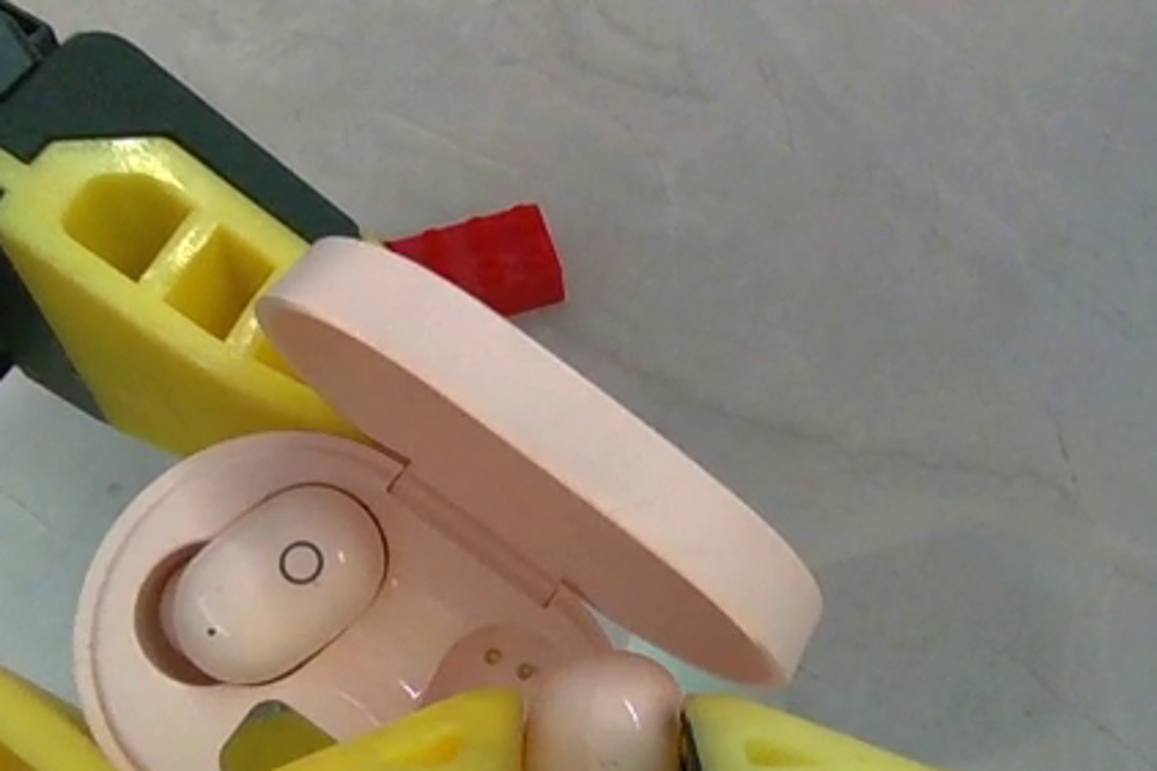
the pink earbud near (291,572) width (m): 0.014
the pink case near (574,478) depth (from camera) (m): 0.082
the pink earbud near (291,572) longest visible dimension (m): 0.021
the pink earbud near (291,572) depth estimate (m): 0.101
